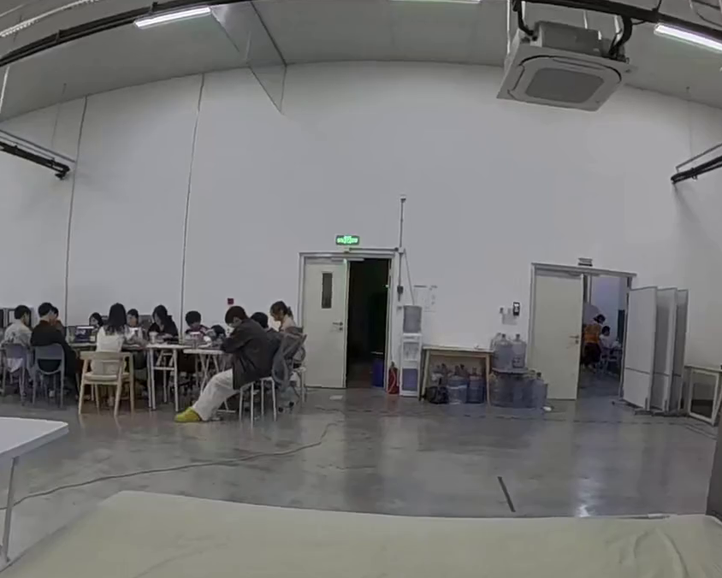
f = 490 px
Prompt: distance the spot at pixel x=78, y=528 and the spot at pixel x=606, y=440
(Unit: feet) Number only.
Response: 16.2

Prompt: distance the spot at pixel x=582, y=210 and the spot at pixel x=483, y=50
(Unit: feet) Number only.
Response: 10.0

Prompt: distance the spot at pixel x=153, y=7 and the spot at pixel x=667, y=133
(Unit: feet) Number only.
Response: 26.2

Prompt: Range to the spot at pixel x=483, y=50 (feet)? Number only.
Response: 23.6

